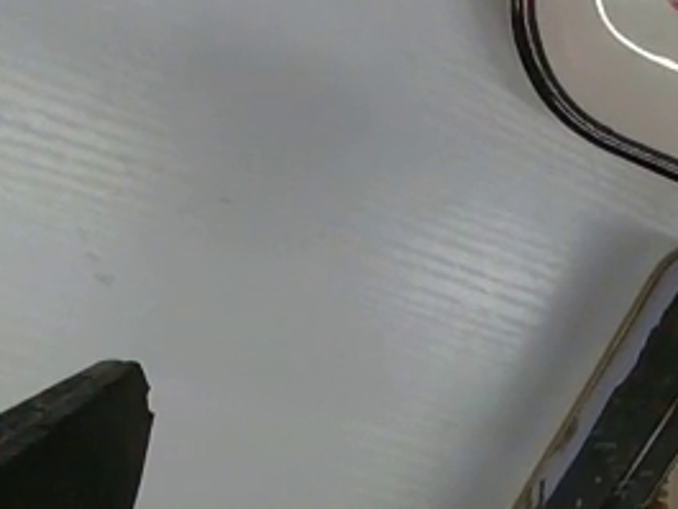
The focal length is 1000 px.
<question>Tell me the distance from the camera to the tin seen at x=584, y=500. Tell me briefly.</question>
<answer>About 0.272m.</answer>
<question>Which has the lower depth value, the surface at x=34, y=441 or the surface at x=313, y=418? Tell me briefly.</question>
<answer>I'd say the surface at x=34, y=441.</answer>
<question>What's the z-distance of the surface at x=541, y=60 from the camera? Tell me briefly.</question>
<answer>About 0.238m from the camera.</answer>
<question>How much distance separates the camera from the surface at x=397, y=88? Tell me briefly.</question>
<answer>It's roughly 0.258m from the lens.</answer>
